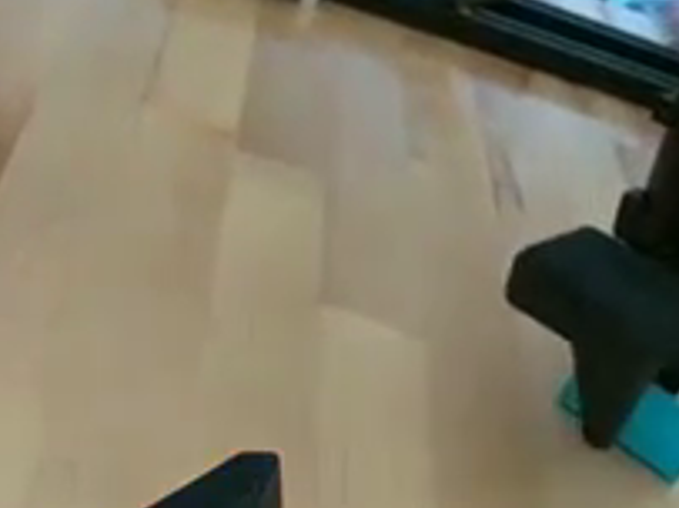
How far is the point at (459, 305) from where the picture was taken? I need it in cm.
50.7 centimetres
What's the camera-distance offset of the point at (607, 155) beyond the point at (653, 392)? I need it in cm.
23.3 centimetres
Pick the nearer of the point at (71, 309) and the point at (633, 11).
the point at (71, 309)
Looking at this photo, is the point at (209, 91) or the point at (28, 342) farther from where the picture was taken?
the point at (209, 91)
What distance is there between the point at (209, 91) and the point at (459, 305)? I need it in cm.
18.0 centimetres
